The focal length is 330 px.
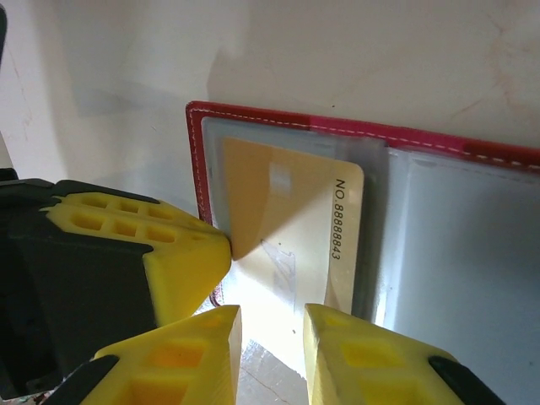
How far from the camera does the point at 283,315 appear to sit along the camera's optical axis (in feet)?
0.404

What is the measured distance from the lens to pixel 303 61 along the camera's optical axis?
93 millimetres

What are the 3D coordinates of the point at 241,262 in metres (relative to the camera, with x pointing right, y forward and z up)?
(-0.011, 0.132, -0.024)

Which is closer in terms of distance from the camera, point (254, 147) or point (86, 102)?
point (254, 147)

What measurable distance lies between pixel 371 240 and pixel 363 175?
0.019 metres

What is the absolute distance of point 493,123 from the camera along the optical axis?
6.7cm

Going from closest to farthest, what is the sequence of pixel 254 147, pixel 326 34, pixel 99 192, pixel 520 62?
1. pixel 520 62
2. pixel 326 34
3. pixel 254 147
4. pixel 99 192

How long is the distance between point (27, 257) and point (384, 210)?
0.100m

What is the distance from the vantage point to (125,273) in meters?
0.101

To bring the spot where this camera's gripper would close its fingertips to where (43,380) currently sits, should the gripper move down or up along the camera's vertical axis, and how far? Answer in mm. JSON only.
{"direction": "down", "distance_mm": 26}

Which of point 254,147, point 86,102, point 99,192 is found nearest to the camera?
point 254,147

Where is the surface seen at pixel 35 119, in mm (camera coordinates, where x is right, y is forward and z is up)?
(-229, 323, 82)

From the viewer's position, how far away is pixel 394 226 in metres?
0.083

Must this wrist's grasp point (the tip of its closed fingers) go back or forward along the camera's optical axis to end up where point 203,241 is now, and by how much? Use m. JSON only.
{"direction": "forward", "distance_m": 0.029}

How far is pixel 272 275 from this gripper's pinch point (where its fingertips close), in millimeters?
27

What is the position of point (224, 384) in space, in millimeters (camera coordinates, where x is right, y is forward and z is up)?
(-9, 67, -37)

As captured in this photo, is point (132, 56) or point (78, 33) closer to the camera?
point (132, 56)

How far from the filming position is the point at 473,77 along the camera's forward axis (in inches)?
2.61

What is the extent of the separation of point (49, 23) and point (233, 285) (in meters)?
0.213

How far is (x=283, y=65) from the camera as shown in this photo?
0.098 meters

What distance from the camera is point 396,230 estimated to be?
8.3cm

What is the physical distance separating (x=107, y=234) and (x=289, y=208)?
0.059 m

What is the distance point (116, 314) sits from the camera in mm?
105

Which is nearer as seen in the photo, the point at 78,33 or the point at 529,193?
the point at 529,193

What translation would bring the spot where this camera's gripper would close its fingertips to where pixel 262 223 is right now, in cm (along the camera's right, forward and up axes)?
(-0.3, 2.1, 2.7)

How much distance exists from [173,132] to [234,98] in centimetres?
4.8

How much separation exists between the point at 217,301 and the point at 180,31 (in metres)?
0.121
